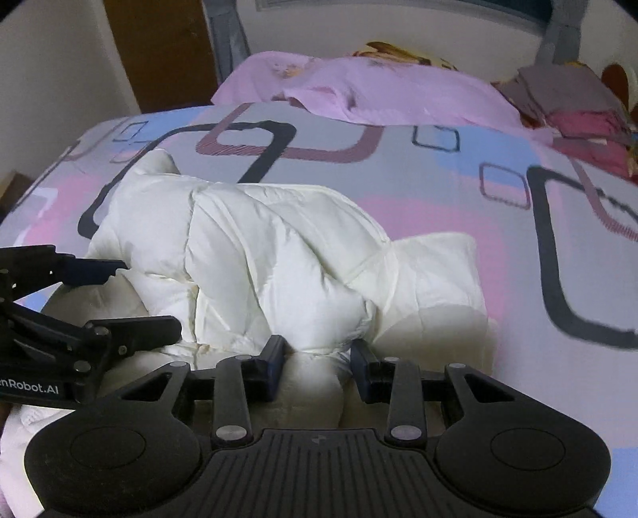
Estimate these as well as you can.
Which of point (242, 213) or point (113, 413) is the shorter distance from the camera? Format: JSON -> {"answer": "point (113, 413)"}
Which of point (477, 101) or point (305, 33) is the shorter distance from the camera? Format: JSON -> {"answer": "point (477, 101)"}
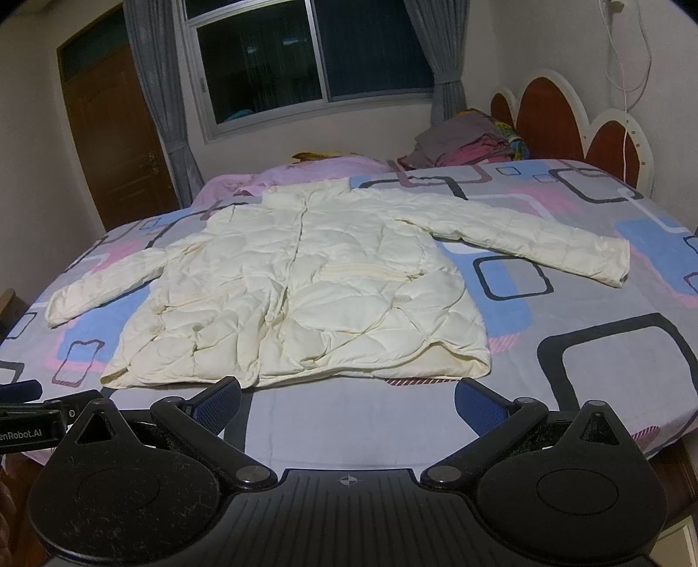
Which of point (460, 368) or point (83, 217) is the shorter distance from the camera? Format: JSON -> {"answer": "point (460, 368)"}
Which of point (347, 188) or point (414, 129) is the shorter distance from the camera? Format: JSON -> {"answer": "point (347, 188)"}
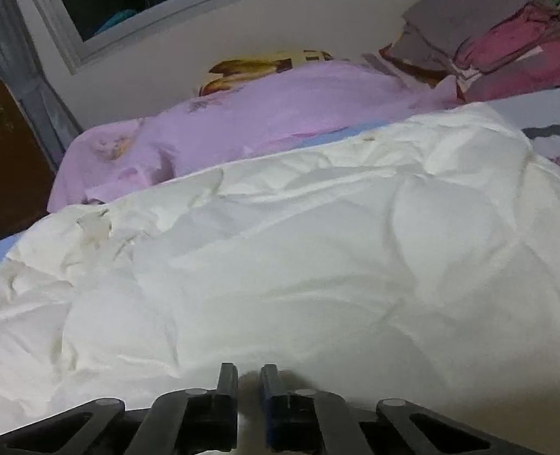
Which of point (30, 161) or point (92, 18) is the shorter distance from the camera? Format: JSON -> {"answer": "point (92, 18)"}
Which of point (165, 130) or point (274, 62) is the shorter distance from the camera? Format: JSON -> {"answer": "point (165, 130)"}
